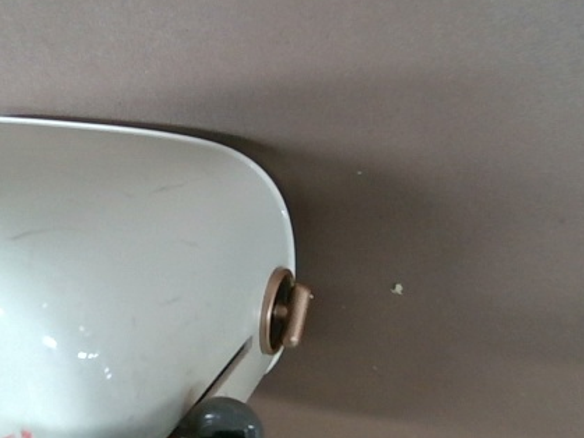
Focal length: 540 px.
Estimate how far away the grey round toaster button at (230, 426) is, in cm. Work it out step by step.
True span ≈ 2.3 cm
Edges: (185, 417), (262, 434)
Apparent span = √((262 - 185)² + (434 - 417)²) = 79 px
Distance from the camera = focal length × true span / apparent span = 540 × 2.3 / 79 = 15.7 cm
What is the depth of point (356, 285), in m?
0.270
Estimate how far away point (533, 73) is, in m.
0.211
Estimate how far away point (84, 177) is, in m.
0.186
